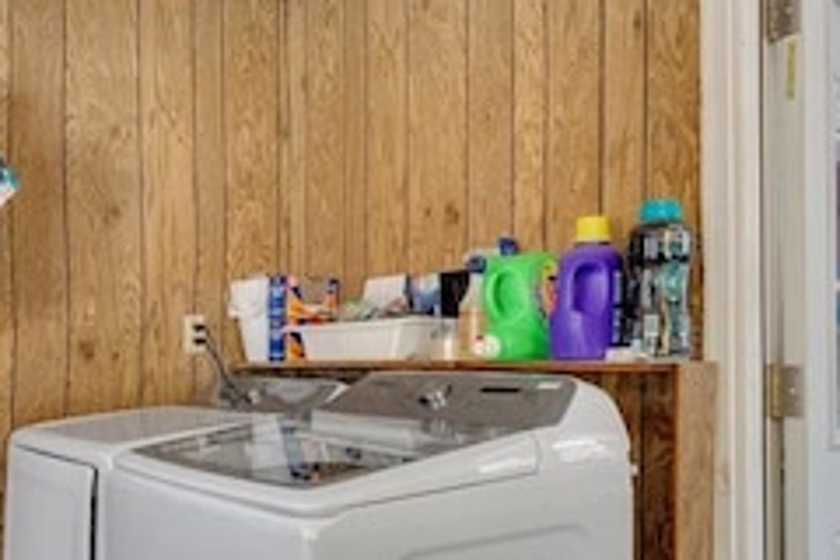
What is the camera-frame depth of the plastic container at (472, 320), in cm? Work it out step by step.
Opposite edges: (472, 268), (472, 361)
Actual span across the view ≈ 21.4 cm
Apparent span = 361 - 268 = 93 px
Focal length ≈ 990 px
Depth = focal length × actual span / apparent span = 990 × 21.4 / 93 = 227.8 cm
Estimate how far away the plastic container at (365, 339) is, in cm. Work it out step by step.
Opposite edges: (302, 346), (449, 336)
Actual span across the view ≈ 36.1 cm
Apparent span = √((449 - 302)² + (346 - 336)²) = 147 px
Depth = focal length × actual span / apparent span = 990 × 36.1 / 147 = 243.1 cm
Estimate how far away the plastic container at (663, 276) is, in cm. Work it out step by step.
Opposite edges: (660, 196), (659, 357)
Actual span across the view ≈ 31.0 cm
Apparent span = √((660 - 659)² + (357 - 196)²) = 161 px
Depth = focal length × actual span / apparent span = 990 × 31.0 / 161 = 190.6 cm
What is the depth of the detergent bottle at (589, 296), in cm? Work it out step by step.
Opposite edges: (591, 214), (580, 362)
Actual span across the view ≈ 29.8 cm
Apparent span = √((591 - 580)² + (362 - 214)²) = 148 px
Depth = focal length × actual span / apparent span = 990 × 29.8 / 148 = 199.3 cm
